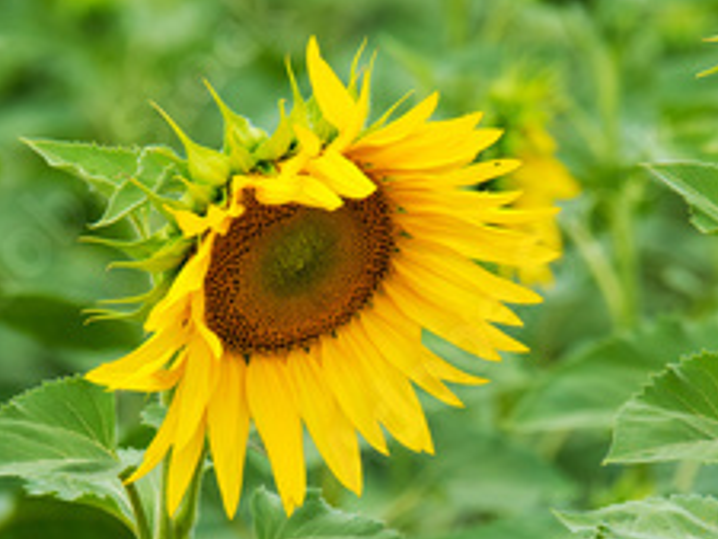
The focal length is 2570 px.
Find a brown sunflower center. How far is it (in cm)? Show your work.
Location: (295, 272)
Edge pixels: (209, 317), (394, 224)
Apparent size = √((394 - 209)² + (317 - 224)²) = 207 px
Physical size ≈ 10.0 cm
Depth = focal length × physical size / apparent size = 2570 × 10.0 / 207 = 124.2 cm
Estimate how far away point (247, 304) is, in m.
1.222
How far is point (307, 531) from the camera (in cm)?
121.2
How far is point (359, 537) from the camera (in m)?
1.202
